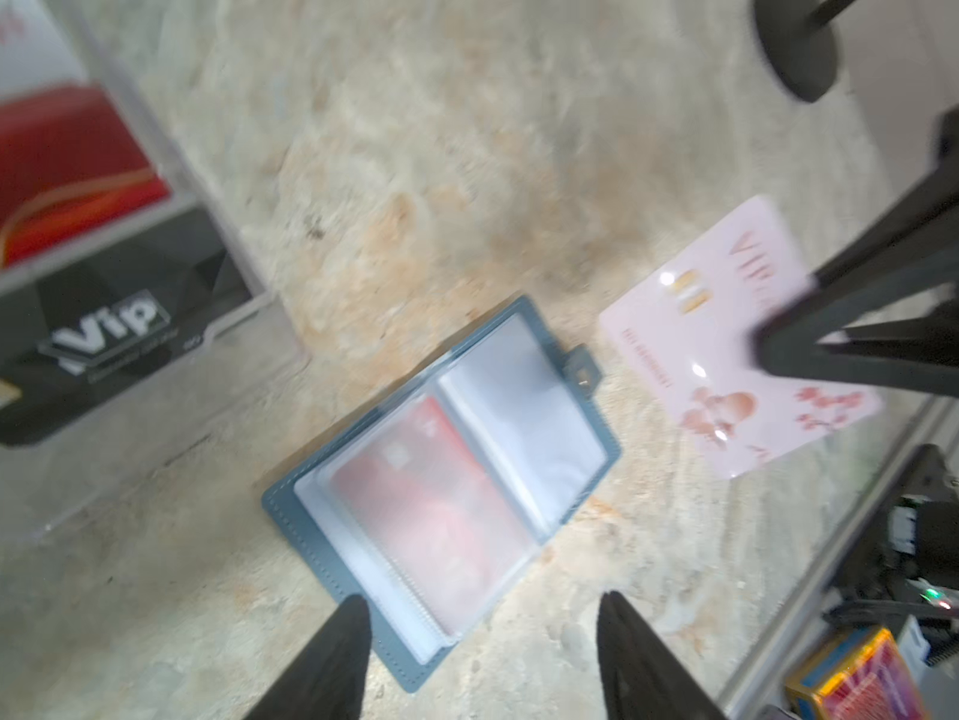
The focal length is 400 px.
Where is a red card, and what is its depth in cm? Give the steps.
Pixel: (425, 498)
Edge pixels: (375, 435), (498, 590)
Size in pixels = √((498 − 375)² + (590 − 435)²) = 198 px
True size ≈ 8.8 cm
Distance = focal length × true size / size in pixels = 400 × 8.8 / 198 = 17.8 cm
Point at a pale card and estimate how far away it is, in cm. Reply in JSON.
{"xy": [731, 337], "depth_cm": 12.8}
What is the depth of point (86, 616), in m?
0.14
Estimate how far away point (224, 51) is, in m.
0.18
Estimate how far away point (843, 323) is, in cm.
11.4
